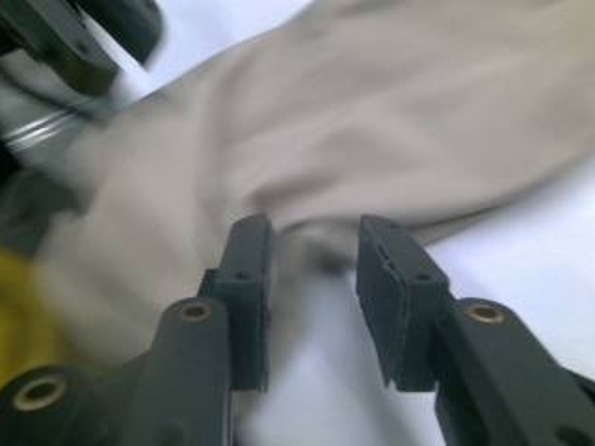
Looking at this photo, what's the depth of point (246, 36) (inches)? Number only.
7.4
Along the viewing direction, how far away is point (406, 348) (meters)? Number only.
0.072
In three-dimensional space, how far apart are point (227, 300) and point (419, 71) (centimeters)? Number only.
12.9
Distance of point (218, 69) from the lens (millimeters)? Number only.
168
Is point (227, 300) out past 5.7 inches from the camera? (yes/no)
No
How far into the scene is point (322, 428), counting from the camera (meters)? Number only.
0.105
